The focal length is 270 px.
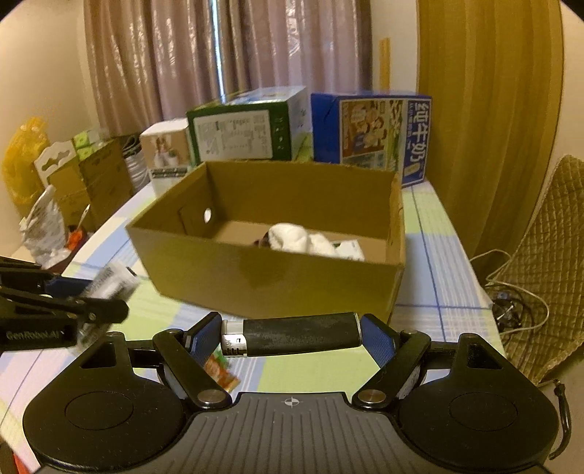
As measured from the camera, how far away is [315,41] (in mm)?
1110

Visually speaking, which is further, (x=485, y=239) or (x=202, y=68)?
(x=202, y=68)

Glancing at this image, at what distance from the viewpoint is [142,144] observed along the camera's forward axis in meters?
0.539

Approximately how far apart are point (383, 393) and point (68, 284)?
9.05 inches

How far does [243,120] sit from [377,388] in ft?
1.593

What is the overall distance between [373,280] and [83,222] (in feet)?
4.353

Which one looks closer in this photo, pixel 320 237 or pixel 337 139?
pixel 320 237

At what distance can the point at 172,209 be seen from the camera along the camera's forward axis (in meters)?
0.399

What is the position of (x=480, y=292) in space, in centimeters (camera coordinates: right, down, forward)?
(29.6, 6.2, 35.0)

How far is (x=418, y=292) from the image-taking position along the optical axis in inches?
14.35

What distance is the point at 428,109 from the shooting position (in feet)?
1.683

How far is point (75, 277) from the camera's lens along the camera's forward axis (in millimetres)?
434

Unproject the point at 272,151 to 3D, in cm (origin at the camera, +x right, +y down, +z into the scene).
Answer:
(-3.4, -18.5, 47.9)

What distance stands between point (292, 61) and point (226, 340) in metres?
1.465

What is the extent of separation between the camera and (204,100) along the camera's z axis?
1355mm

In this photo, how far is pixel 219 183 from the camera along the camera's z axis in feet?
1.591

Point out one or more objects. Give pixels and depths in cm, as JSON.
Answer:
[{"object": "curtains", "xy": [219, 66], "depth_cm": 120.7}]
